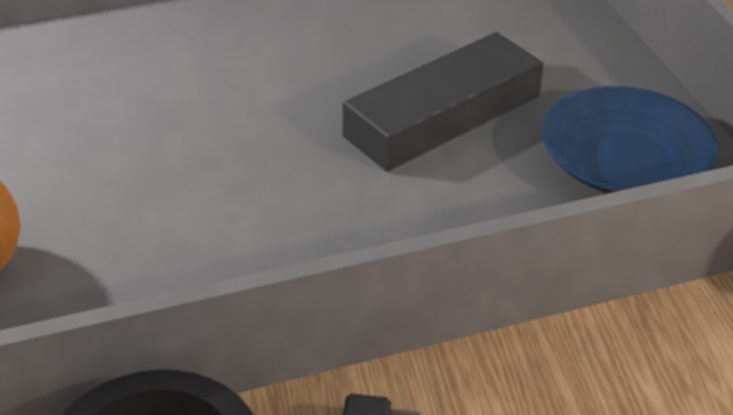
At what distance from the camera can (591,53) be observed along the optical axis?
90.7 cm

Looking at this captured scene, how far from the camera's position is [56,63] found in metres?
0.890

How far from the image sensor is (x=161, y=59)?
2.938 ft

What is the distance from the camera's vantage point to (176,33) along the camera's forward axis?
0.920 metres

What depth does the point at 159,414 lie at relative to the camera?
62.3cm

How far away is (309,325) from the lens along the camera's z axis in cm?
65.7
